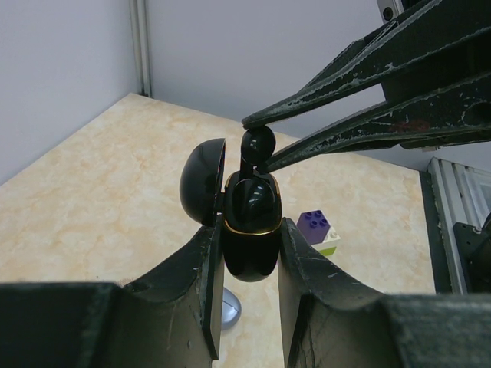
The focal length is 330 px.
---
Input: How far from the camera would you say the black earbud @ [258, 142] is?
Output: Maybe 132 millimetres.
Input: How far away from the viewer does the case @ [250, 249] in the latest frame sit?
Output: The case @ [250, 249] in the latest frame sits about 118 millimetres away.
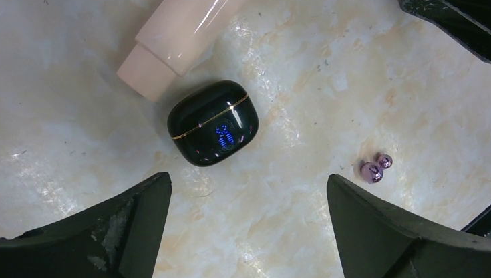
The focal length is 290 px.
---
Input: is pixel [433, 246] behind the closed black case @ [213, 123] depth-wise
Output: no
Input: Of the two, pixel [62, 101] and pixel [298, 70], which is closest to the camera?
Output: Pretty sure it's pixel [62, 101].
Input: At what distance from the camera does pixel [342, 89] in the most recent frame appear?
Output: Around 223 millimetres.
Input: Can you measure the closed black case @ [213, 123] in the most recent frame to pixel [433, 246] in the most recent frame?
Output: Somewhere around 125 millimetres.
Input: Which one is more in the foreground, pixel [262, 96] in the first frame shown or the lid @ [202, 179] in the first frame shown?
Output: The lid @ [202, 179] in the first frame shown is closest.
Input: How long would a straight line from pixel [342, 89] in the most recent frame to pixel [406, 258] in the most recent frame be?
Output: Looks like 169 millimetres.
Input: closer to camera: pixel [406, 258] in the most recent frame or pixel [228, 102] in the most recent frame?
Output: Pixel [406, 258] in the most recent frame is nearer.
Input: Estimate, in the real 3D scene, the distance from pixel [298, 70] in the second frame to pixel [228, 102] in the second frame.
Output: ~65 millimetres
